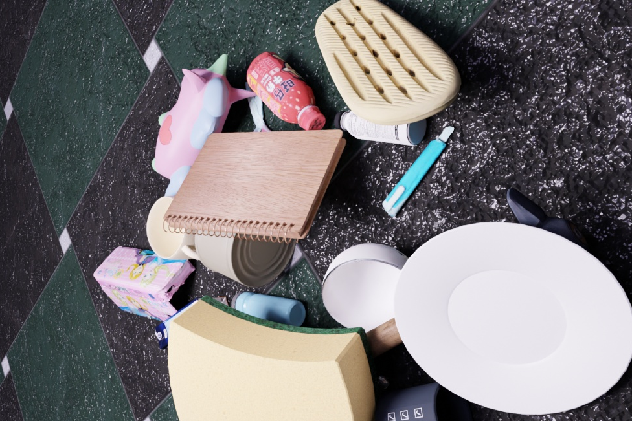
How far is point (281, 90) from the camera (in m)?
0.778
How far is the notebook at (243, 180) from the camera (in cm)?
76.7
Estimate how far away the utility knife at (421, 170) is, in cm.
68.7
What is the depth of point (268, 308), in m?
0.836
